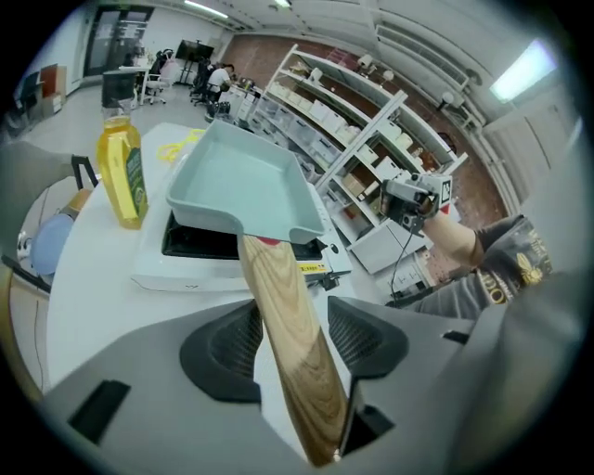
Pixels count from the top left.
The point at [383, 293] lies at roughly 2.00m from the camera.
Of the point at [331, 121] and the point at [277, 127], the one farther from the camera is the point at [277, 127].
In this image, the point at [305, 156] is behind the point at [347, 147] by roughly 0.29m.
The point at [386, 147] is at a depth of 1.66m.
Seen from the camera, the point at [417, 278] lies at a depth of 1.70m.
